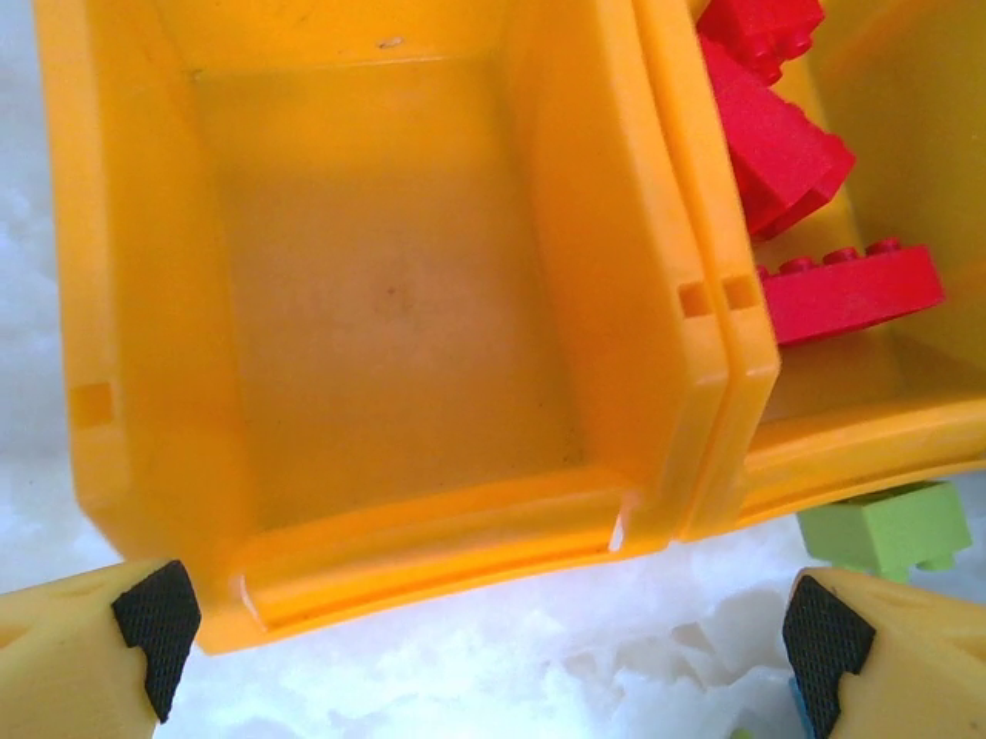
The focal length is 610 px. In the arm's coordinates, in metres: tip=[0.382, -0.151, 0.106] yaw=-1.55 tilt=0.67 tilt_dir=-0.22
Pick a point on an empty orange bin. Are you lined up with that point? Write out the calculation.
Empty orange bin: at (432, 547)
Going straight down, the gripper lands at: (447, 560)
Gap right in the picture ~ -0.004 m
Gap up in the picture ~ 0.003 m
Picture right, in the arm's axes = (cos(yaw), sin(yaw)) = (cos(-1.55), sin(-1.55)) = (0.021, -1.000)
Picture up, in the arm's axes = (-sin(yaw), cos(yaw)) = (1.000, 0.021)
Move = gap right * picture right + gap up * picture up = -0.004 * (0.021, -1.000) + 0.003 * (1.000, 0.021) = (0.003, 0.004) m
Target = tip + move = (0.382, -0.151) + (0.003, 0.004) = (0.385, -0.147) m
Length of the move = sqrt(0.003**2 + 0.004**2) = 0.005 m
Lined up (within 0.02 m)? 0.005 < 0.02, so yes
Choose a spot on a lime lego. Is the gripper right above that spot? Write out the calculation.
Lime lego: at (886, 527)
Going straight down, the gripper lands at: (447, 560)
Gap right in the picture ~ 0.126 m
Gap up in the picture ~ 0.006 m
Picture right, in the arm's axes = (cos(yaw), sin(yaw)) = (cos(-1.55), sin(-1.55)) = (0.021, -1.000)
Picture up, in the arm's axes = (-sin(yaw), cos(yaw)) = (1.000, 0.021)
Move = gap right * picture right + gap up * picture up = 0.126 * (0.021, -1.000) + 0.006 * (1.000, 0.021) = (0.009, -0.126) m
Target = tip + move = (0.382, -0.151) + (0.009, -0.126) = (0.391, -0.277) m
Length of the move = sqrt(0.009**2 + (-0.126)**2) = 0.126 m
Lined up (within 0.02 m)? 0.126 >= 0.02, so no
